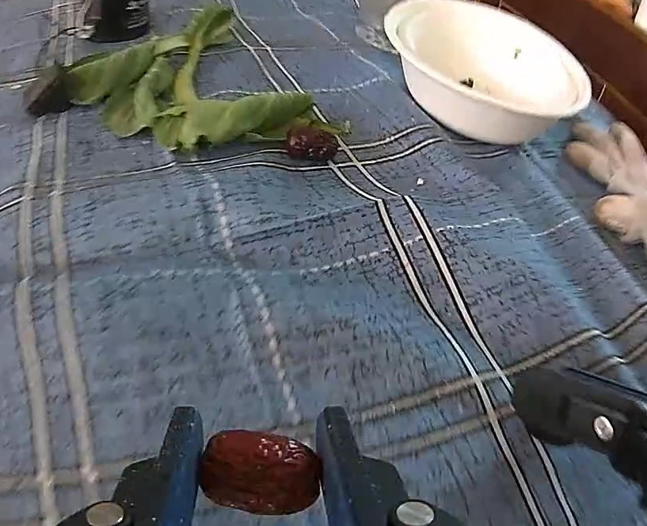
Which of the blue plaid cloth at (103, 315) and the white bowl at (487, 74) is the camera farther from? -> The white bowl is deeper.
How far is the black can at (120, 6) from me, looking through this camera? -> Maybe 12.5 in.
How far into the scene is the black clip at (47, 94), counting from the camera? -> It's roughly 9.7 in from the lens.
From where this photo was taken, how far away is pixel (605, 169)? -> It's roughly 11.8 in from the lens.
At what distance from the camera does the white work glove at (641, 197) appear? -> I'd estimate 10.4 in.
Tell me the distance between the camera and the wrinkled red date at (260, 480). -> The camera is 3.7 in from the wrinkled red date at (260, 480).
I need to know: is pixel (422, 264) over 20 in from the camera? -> No.
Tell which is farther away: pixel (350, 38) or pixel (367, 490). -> That's pixel (350, 38).
